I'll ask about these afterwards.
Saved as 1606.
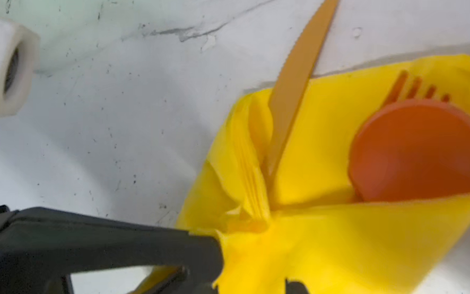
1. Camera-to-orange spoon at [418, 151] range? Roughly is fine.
115 mm.
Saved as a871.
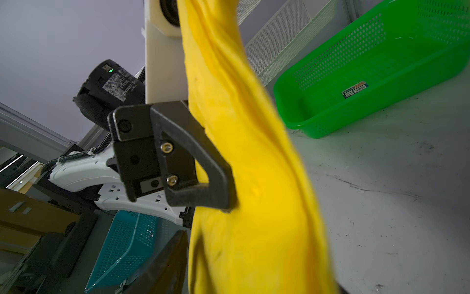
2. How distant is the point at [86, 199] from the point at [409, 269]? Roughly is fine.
571 mm.
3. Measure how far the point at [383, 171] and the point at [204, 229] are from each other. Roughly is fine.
370 mm.
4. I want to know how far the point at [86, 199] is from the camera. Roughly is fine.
350 mm.
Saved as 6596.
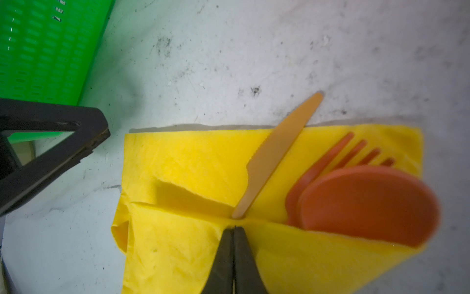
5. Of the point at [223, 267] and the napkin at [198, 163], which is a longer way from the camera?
The napkin at [198, 163].
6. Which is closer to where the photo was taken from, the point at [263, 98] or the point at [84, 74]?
The point at [263, 98].
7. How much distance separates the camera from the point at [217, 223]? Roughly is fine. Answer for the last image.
95 mm.
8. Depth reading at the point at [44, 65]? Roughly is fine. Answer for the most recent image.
168 mm.
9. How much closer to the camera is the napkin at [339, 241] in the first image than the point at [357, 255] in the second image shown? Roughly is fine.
131 mm.
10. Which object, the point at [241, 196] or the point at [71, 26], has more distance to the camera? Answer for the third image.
The point at [71, 26].
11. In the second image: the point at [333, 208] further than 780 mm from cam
No.
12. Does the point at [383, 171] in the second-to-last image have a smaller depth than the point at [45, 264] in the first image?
No.
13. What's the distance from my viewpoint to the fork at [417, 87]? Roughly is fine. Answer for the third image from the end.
123 mm.
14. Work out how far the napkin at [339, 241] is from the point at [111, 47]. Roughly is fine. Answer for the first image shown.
174 mm.
